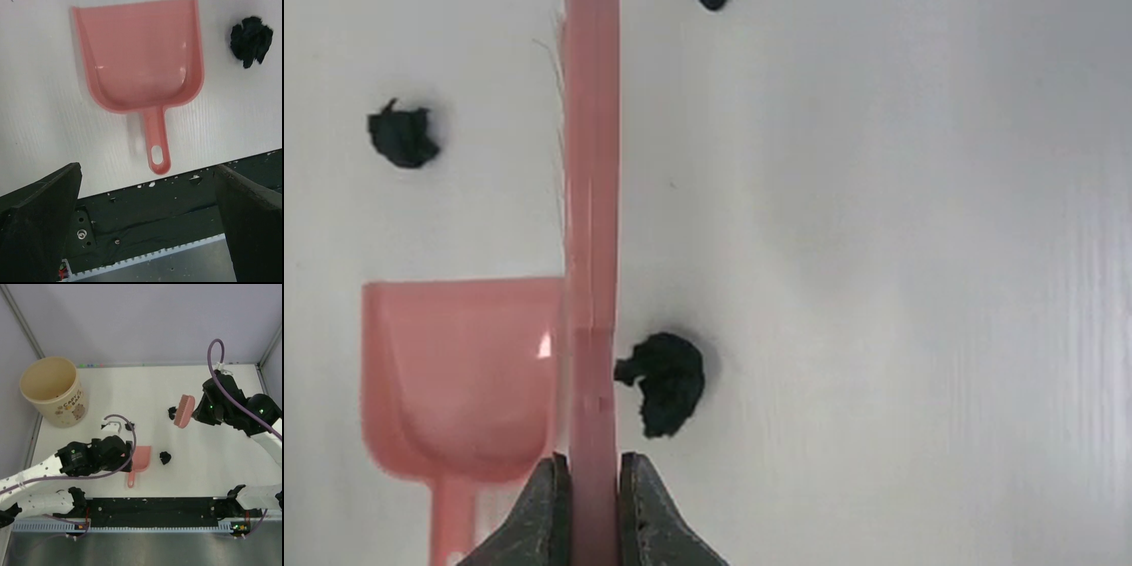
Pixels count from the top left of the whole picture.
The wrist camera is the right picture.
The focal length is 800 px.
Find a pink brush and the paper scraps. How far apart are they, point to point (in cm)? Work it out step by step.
Pink brush: at (591, 173), depth ≈ 14.2 cm
Paper scraps: at (663, 379), depth ≈ 43.8 cm
Gap across the image ≈ 5.1 cm
Depth gap = 43.8 - 14.2 = 29.6 cm
Total distance = √(gap across the image² + depth gap²) = √(5.1² + 29.6²) = 30.0 cm
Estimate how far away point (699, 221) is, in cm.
44.5
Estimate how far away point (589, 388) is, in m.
0.143
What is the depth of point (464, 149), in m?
0.491
